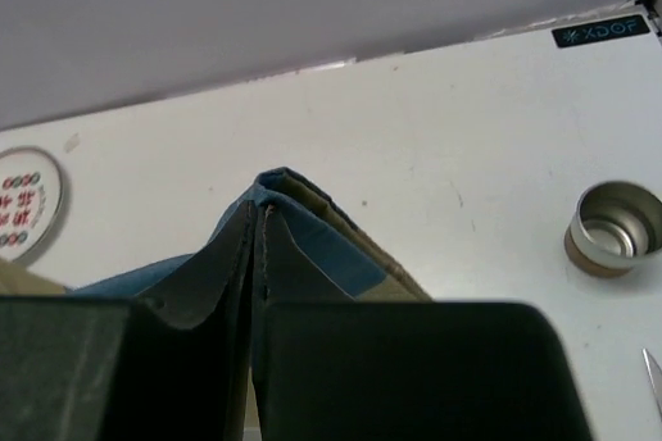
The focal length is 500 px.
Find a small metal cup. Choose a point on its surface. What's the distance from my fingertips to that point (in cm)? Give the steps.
Where the fingertips would meet: at (258, 213), depth ~ 14.9 cm
Small metal cup: at (622, 223), depth ~ 49.7 cm
Ahead = object depth - fingertip depth = 49.7 - 14.9 = 34.8 cm
Right of the fingertips ~ 34.9 cm
Down from the fingertips ~ 4.9 cm
Total distance = sqrt(ahead**2 + right**2 + down**2) = sqrt(34.8**2 + 34.9**2 + 4.9**2) = 49.5 cm
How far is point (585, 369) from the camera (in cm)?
47.5
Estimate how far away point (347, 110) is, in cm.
68.5
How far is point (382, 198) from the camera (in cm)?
61.2
